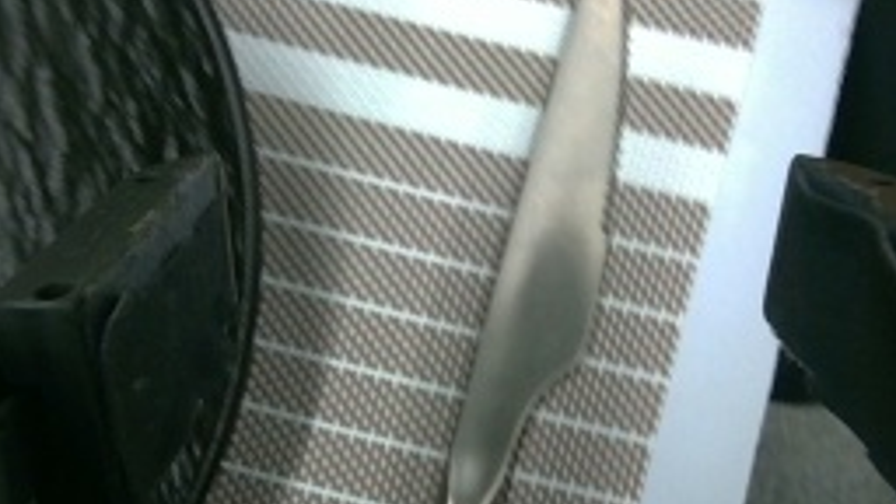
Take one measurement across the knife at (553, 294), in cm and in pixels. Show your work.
True size ~ 2.0 cm
Endpoints: (497, 280), (592, 305)
Size in pixels = sqrt((592 - 497)**2 + (305 - 280)**2) = 98 px
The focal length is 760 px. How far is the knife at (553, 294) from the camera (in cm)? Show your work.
Depth = focal length * true size / size in pixels = 760 * 2.0 / 98 = 15.5 cm
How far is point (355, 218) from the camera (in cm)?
15.7
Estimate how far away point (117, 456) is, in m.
0.074
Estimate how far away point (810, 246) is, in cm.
9.5
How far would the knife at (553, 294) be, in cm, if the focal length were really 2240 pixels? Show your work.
Depth = focal length * true size / size in pixels = 2240 * 2.0 / 98 = 45.7 cm
